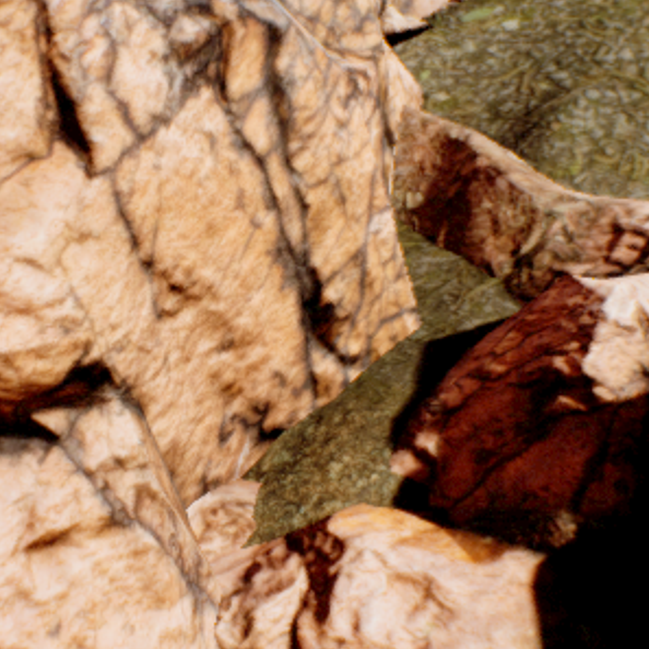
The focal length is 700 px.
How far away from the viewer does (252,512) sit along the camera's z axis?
18127 mm

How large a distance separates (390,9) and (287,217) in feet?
74.9

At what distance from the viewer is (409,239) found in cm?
2698

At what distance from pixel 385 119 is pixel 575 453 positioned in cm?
1061

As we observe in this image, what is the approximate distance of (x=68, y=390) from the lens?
42.3 feet

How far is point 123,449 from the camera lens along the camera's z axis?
13889 mm

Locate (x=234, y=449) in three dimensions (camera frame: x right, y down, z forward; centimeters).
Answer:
(-250, 334, 1873)

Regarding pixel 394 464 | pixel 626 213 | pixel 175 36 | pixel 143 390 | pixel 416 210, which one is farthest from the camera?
pixel 416 210

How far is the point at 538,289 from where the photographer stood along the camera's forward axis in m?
23.5

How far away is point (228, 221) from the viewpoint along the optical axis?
15.3 meters

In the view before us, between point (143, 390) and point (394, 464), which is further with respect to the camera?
point (394, 464)

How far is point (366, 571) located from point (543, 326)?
26.1 feet

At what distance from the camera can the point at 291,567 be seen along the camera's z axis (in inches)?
628

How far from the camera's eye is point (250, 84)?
588 inches

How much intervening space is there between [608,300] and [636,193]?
31.7 feet

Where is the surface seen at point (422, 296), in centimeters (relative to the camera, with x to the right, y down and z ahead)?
(308, -98, 2478)

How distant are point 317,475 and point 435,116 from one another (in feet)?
55.5

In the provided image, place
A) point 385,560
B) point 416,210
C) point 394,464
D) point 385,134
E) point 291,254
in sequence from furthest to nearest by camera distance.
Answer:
point 416,210 > point 385,134 > point 394,464 > point 291,254 > point 385,560

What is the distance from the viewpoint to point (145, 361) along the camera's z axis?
47.2 ft

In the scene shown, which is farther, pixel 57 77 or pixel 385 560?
pixel 385 560

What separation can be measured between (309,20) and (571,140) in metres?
13.8

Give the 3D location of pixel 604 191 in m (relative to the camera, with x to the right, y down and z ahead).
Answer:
(9.36, -4.67, 26.71)

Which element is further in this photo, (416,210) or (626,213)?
(416,210)
